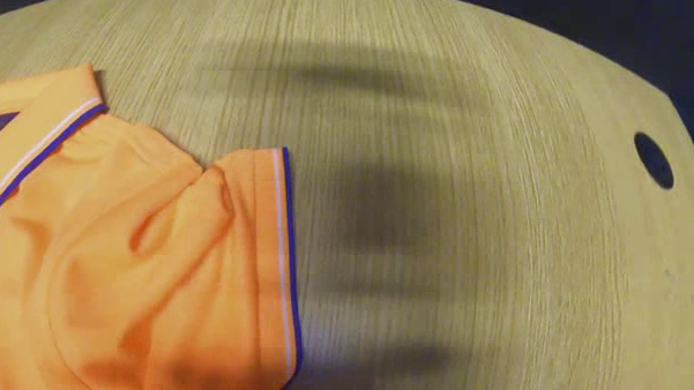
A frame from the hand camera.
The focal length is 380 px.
Looking through the camera, the wood-grain table at (x=501, y=293) is about 6.5 in away.
The orange polo shirt at (x=25, y=293) sits 4.5 in from the camera.
The striped sleeve hem at (x=283, y=257) lies at roughly 5.8 in from the camera.
The depth of the surface at (x=404, y=8) minus the depth of the surface at (x=8, y=197) comes out to 5.0 in.
The surface at (x=537, y=250) is at a depth of 7.1 in.
The range from the camera to the surface at (x=334, y=216) is 6.5 in.
